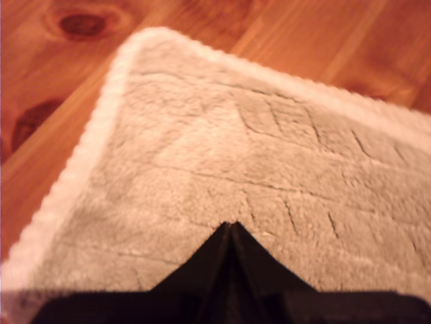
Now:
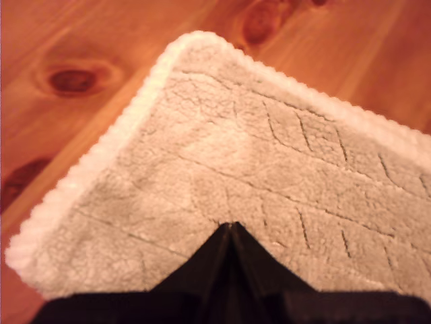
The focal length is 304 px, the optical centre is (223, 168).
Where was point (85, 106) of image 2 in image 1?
[95, 50]
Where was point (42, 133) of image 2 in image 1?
[53, 75]
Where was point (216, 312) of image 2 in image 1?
on the gripper
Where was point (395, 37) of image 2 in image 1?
out of view
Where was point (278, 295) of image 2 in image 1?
on the gripper
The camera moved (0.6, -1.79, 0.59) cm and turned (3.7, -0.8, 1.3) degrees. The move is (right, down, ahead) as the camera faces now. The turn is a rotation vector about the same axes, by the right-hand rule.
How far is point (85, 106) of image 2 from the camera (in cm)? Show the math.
In image 1: (95, 50)
Lens distortion: small
Without the rotation = (95, 50) rotated by (-3.7, 0.8, -1.3) degrees = (100, 75)
Parallax in y = 75 - 106 = -31 px
Pixels from centre = 75 - 168 = -93 px
Depth = (focal length * move down - pixels from centre * move ahead) / parallax = (304 * (-1.79) - (-93) * 0.59) / (-31) = (-544.16 - (-54.87)) / (-31) = -489.29 / (-31) = 15.8 cm
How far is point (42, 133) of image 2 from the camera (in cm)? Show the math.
In image 1: (53, 75)
Lens distortion: small
Without the rotation = (53, 75) rotated by (-3.7, 0.8, -1.3) degrees = (60, 100)
Parallax in y = 100 - 133 = -33 px
Pixels from centre = 100 - 168 = -68 px
Depth = (focal length * move down - pixels from centre * move ahead) / parallax = (304 * (-1.79) - (-68) * 0.59) / (-33) = (-544.16 - (-40.12)) / (-33) = -504.04 / (-33) = 15.3 cm
